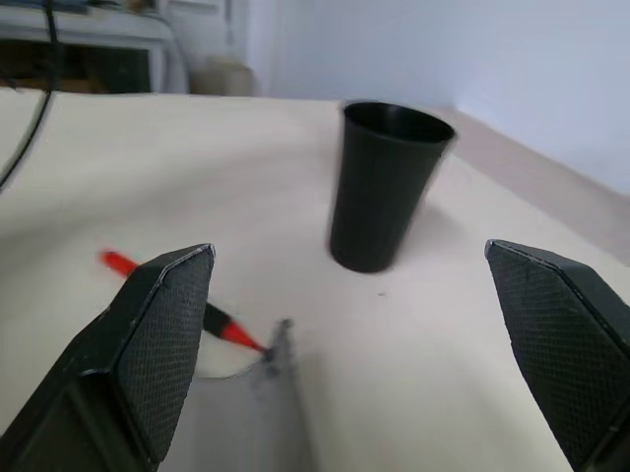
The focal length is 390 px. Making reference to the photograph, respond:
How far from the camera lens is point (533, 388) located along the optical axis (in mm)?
79

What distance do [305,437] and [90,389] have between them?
151 millimetres

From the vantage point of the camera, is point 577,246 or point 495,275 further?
point 577,246

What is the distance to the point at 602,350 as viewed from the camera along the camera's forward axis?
0.199 ft

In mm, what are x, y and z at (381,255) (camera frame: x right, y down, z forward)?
(53, 15, 288)

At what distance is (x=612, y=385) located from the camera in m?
0.061

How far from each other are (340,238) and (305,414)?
0.139 metres

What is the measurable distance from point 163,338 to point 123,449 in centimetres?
1.8

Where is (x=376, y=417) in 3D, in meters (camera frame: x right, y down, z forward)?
(0.035, 0.096, 0.204)

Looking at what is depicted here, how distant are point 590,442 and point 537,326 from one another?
2.2cm

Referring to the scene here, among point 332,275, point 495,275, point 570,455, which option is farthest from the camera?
point 332,275

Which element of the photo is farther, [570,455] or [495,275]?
[495,275]

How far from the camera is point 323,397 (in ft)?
0.685

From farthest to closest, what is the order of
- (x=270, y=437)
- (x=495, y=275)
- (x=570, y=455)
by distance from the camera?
(x=270, y=437), (x=495, y=275), (x=570, y=455)

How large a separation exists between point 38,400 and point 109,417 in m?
0.010

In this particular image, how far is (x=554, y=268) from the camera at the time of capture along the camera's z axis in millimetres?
75

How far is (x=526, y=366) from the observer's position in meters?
0.082

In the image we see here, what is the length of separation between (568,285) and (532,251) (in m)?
0.016

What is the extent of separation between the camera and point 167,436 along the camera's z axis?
0.070 m

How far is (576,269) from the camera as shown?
73mm

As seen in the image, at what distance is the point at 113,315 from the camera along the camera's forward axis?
2.53 inches

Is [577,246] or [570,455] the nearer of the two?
[570,455]

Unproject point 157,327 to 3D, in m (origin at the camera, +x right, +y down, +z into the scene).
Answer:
(-0.027, 0.016, 0.068)
